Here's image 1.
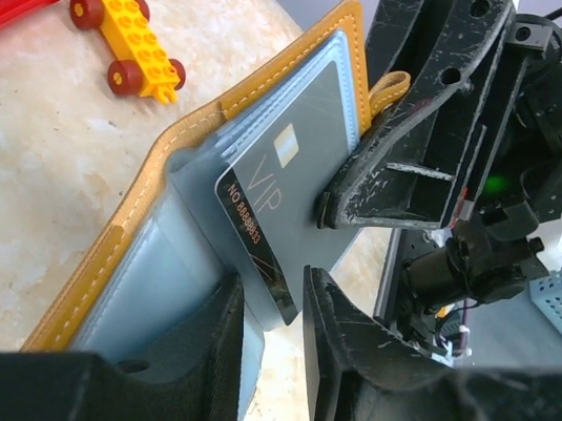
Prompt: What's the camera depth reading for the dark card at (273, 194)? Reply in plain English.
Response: Looking through the camera, the dark card at (273, 194) is about 132 mm away.

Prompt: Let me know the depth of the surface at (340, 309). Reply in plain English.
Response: The surface at (340, 309) sits 105 mm from the camera.

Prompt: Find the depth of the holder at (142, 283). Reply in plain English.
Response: From the lens, the holder at (142, 283) is about 105 mm away.

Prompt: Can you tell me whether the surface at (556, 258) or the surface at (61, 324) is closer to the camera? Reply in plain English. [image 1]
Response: Between the surface at (61, 324) and the surface at (556, 258), the nearer to the camera turns out to be the surface at (61, 324).

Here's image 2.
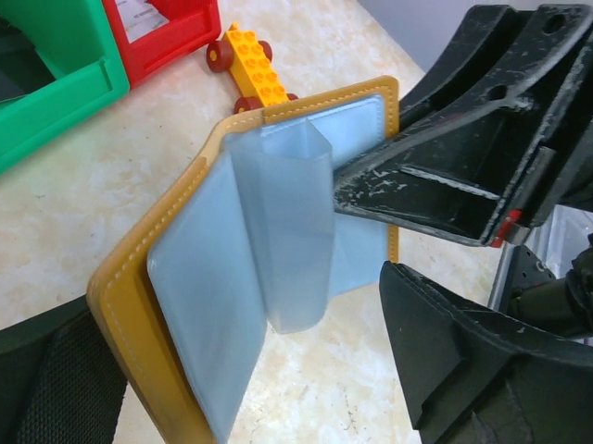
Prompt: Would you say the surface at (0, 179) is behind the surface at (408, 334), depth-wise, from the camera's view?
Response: Yes

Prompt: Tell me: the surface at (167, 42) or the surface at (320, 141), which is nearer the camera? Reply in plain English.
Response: Depth-wise, of the surface at (167, 42) and the surface at (320, 141), the nearer is the surface at (320, 141).

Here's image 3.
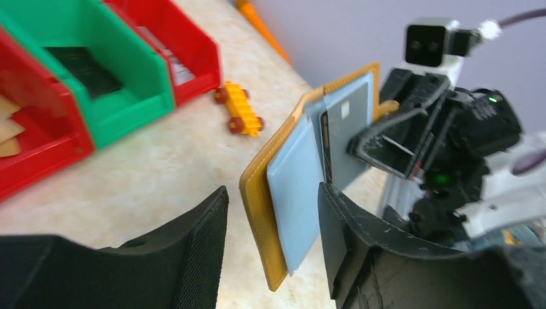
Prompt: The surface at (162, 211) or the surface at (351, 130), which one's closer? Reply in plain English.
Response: In this photo, of the surface at (351, 130) and the surface at (162, 211), the one closer to the camera is the surface at (351, 130).

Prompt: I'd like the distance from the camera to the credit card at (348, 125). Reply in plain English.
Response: Measured from the camera, the credit card at (348, 125) is 206 mm away.

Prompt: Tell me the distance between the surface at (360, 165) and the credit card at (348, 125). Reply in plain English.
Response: Measured point to point, the surface at (360, 165) and the credit card at (348, 125) are 52 mm apart.

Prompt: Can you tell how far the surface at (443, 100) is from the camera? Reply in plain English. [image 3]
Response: The estimated depth of the surface at (443, 100) from the camera is 256 mm.

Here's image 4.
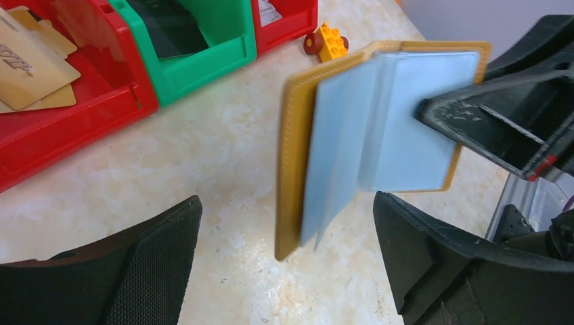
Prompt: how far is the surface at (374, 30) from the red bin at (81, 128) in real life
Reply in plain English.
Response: The real-world distance between the red bin at (81, 128) and the surface at (374, 30) is approximately 475 mm.

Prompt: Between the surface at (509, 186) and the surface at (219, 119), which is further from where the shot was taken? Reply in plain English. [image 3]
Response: Given the surface at (219, 119) and the surface at (509, 186), the farther one from the lens is the surface at (219, 119).

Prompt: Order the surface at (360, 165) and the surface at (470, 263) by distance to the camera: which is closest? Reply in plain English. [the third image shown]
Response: Looking at the surface at (360, 165) and the surface at (470, 263), what sits nearer the lens is the surface at (470, 263).

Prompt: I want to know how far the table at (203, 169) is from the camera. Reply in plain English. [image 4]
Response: Measured from the camera, the table at (203, 169) is 272 mm away.

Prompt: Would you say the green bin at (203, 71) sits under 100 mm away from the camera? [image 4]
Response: No

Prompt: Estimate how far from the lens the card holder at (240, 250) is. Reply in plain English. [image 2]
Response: Seen from the camera, the card holder at (240, 250) lies at a depth of 141 mm.

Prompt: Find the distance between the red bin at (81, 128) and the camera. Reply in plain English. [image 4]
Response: The red bin at (81, 128) has a depth from the camera of 201 mm.

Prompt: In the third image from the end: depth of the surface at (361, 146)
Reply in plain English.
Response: The distance from the camera to the surface at (361, 146) is 165 mm.

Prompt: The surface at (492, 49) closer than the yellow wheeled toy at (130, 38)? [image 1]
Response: Yes

